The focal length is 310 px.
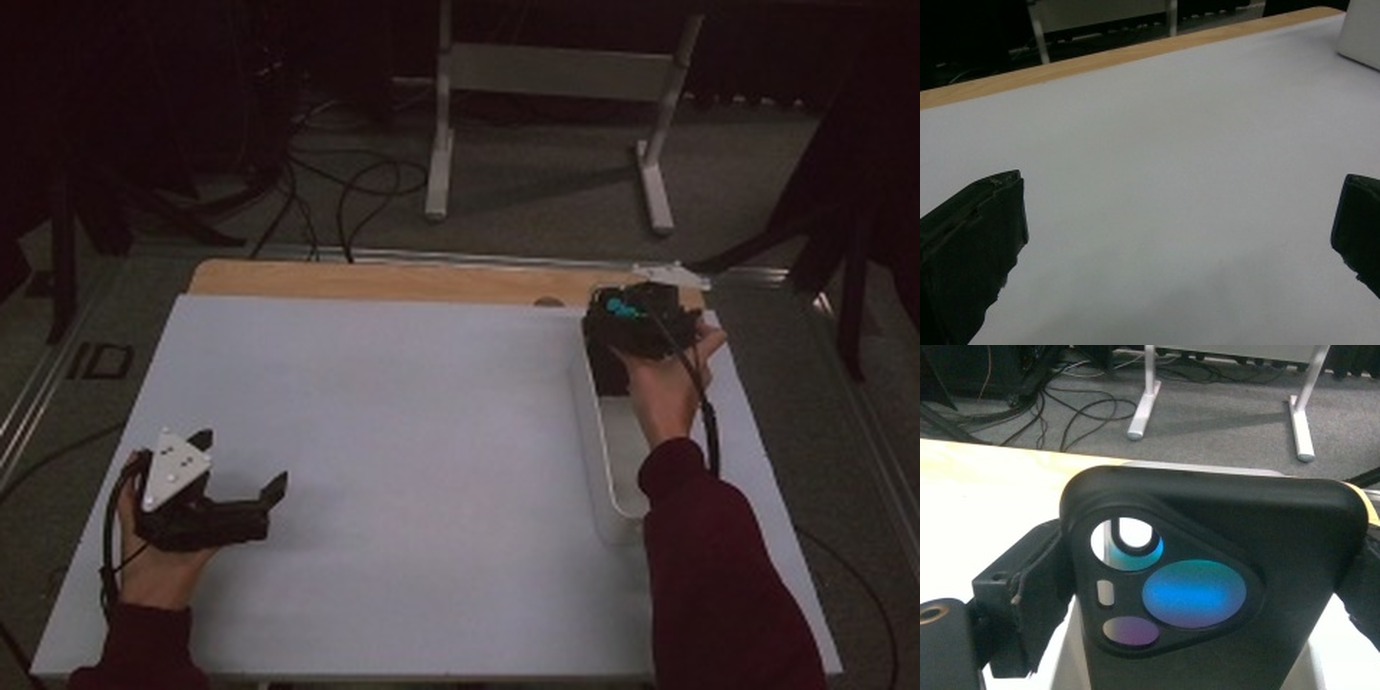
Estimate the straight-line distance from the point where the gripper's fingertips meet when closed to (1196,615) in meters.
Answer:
0.031

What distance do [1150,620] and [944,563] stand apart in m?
0.224

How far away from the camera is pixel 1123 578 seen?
0.274 ft

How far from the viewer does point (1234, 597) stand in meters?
0.084

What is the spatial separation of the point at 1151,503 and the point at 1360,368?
2215 millimetres

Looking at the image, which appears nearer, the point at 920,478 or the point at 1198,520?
the point at 1198,520

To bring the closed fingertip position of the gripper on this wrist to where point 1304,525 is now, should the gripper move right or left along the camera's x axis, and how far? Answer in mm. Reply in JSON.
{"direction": "right", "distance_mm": 21}

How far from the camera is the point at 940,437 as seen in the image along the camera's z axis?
4.471 ft

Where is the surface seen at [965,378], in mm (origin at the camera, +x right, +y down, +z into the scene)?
(-726, -548, 1273)

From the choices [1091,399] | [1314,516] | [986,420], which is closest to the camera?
[1314,516]

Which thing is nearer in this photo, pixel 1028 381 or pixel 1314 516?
pixel 1314 516

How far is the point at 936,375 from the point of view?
48.08 inches

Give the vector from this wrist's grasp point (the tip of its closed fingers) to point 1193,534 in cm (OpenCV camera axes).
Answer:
(-0.6, -0.4, -3.8)

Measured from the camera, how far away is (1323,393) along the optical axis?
1.664m

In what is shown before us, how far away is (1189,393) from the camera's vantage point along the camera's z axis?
1639 millimetres

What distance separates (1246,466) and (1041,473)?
3.605 ft

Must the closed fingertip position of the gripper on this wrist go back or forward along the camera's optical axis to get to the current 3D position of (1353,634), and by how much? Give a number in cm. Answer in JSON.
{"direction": "forward", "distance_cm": 10.0}

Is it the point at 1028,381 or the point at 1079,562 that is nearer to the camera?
the point at 1079,562

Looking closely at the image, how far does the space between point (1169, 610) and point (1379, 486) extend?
1493 millimetres

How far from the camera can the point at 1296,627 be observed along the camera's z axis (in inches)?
3.52

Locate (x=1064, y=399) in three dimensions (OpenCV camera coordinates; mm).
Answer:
(-425, -595, 1590)

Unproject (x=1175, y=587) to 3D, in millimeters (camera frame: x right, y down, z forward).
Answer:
(7, 19, 84)

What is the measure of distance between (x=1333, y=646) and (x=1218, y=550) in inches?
7.51

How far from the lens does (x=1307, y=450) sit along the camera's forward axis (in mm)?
1294

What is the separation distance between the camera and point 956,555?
0.255 metres

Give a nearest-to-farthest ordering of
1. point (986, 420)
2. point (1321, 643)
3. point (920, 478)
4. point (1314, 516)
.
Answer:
point (1314, 516)
point (1321, 643)
point (920, 478)
point (986, 420)

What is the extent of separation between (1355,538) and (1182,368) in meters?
1.941
